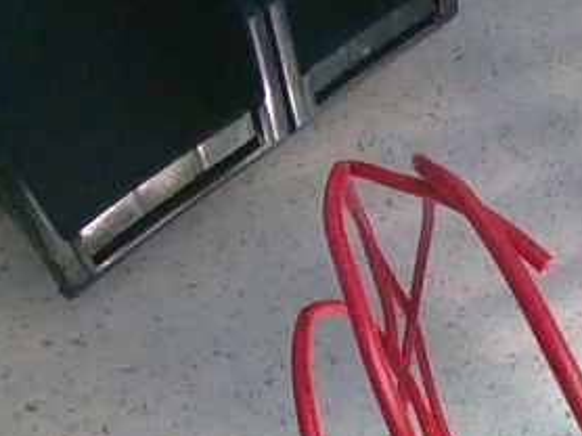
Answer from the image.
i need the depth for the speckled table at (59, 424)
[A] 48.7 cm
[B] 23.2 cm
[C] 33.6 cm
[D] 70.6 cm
C
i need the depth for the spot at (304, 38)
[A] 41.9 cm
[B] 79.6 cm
A
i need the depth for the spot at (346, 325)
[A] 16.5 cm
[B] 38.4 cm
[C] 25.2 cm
B
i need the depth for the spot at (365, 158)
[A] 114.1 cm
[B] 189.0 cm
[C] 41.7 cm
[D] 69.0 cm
C
